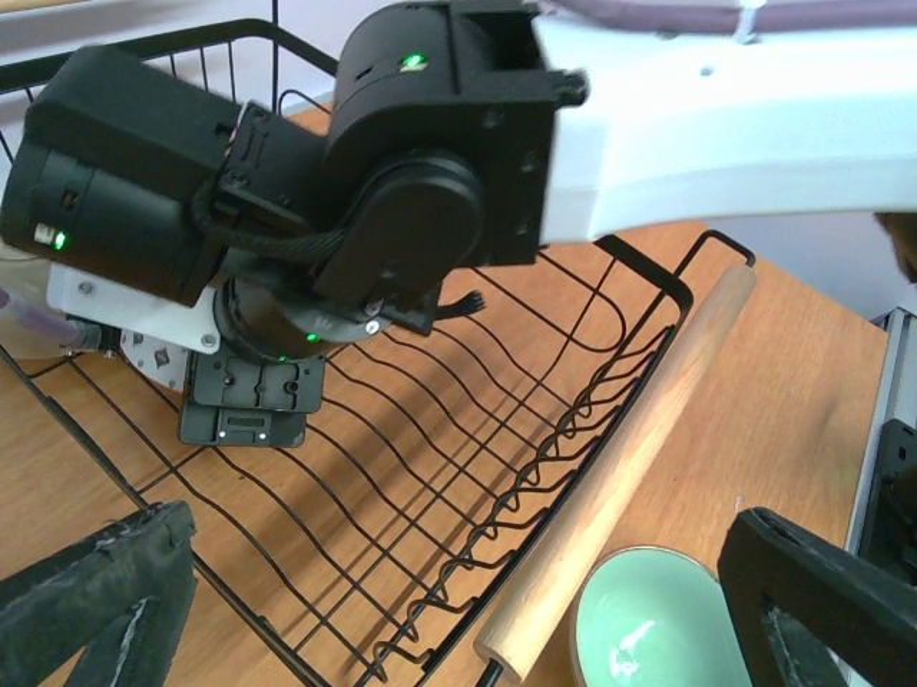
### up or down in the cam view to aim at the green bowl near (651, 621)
down

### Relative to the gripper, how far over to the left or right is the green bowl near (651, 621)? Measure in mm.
122 right

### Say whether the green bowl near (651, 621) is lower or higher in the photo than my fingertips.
lower

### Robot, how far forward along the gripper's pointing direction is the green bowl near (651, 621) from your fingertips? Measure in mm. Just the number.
170

